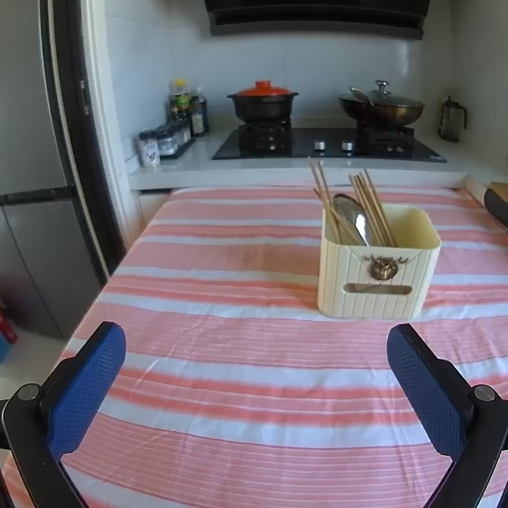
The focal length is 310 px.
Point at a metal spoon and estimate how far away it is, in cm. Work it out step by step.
Position in the image: (346, 206)
Edges: (336, 194), (374, 238)
Size in pixels = √((374 − 336)² + (238 − 194)²) = 58 px
Actual size ≈ 9.1 cm
Distance from the camera = focal length × actual size ÷ size in pixels = 310 × 9.1 ÷ 58 = 48.6 cm
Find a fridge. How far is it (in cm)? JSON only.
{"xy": [13, 110], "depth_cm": 73.5}
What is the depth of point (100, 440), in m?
0.271
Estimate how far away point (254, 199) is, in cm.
79.1
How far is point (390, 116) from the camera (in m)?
0.899
